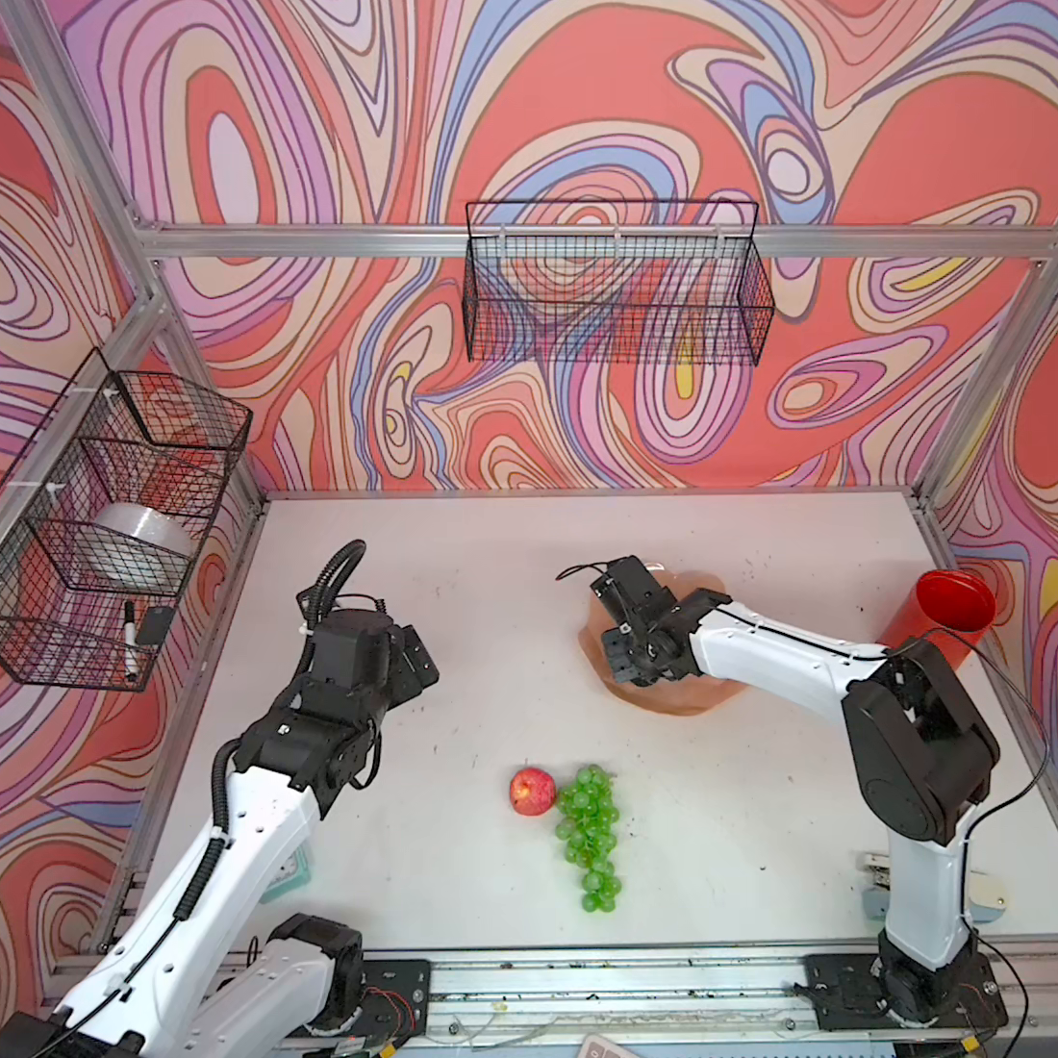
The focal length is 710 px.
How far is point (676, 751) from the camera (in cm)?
93.2
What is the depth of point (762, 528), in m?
1.212
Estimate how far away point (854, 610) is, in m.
1.079
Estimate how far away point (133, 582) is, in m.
0.760
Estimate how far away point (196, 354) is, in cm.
103.6
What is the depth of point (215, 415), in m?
0.875
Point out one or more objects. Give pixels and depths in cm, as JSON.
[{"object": "green grape bunch", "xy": [586, 805], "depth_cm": 82.4}, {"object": "silver tape roll", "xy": [130, 547], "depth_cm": 71.2}]
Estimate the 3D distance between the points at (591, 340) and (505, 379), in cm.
14.8
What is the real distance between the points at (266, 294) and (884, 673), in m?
0.922
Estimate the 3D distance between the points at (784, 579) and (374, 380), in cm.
72.1
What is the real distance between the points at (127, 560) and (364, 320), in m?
0.491
